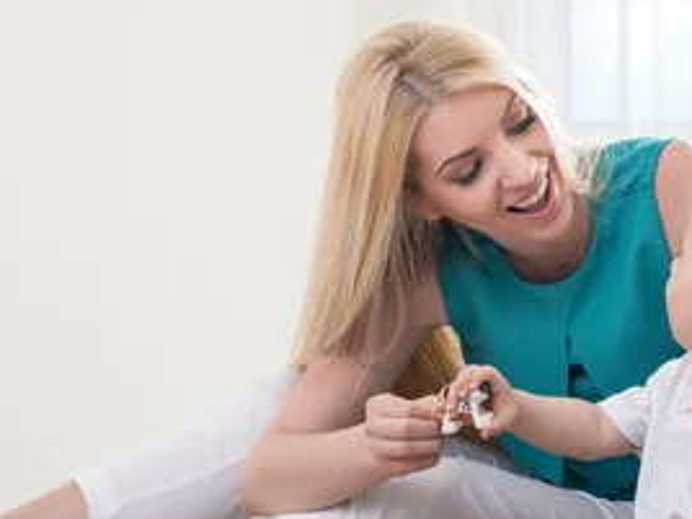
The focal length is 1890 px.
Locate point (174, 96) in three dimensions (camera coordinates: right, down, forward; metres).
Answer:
(-0.39, -0.37, 4.27)

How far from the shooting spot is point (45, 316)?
4285 millimetres

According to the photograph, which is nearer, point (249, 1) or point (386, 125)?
point (386, 125)

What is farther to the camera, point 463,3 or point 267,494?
point 463,3

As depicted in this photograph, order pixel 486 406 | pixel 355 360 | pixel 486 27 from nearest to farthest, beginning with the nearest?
pixel 486 406 → pixel 355 360 → pixel 486 27

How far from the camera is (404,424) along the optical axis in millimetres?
1539

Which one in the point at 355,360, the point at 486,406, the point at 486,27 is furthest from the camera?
the point at 486,27

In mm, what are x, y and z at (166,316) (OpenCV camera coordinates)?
(-403, 128, 4249)

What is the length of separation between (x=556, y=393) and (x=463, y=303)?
129 millimetres

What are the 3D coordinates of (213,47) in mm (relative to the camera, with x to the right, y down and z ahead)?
(-299, -476, 4262)

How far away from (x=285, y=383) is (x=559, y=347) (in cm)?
32

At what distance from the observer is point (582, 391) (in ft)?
6.03

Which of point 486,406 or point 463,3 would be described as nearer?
point 486,406

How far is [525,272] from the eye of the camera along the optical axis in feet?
6.13

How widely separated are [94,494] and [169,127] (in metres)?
2.43

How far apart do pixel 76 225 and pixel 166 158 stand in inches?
10.1

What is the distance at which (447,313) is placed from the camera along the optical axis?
1.88 metres

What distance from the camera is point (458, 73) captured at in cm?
177

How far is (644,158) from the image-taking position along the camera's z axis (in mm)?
1846

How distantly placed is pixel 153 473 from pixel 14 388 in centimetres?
242

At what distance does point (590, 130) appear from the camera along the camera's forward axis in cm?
399

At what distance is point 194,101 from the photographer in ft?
14.0

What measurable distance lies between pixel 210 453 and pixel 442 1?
2.24 meters
